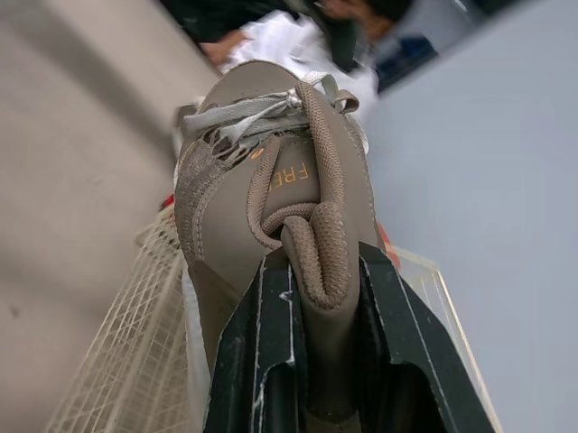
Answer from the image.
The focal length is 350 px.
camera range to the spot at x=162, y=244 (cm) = 33.5
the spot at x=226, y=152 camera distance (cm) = 13.0
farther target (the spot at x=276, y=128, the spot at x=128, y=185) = spot at x=128, y=185
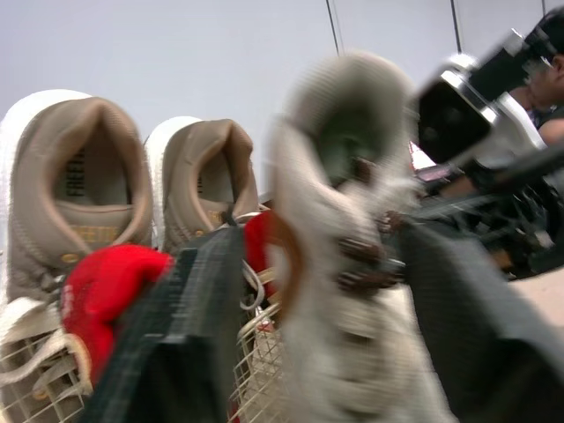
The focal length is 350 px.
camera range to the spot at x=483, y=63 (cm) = 16.3
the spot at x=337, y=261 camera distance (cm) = 9.3
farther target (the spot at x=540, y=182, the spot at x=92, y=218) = spot at x=92, y=218
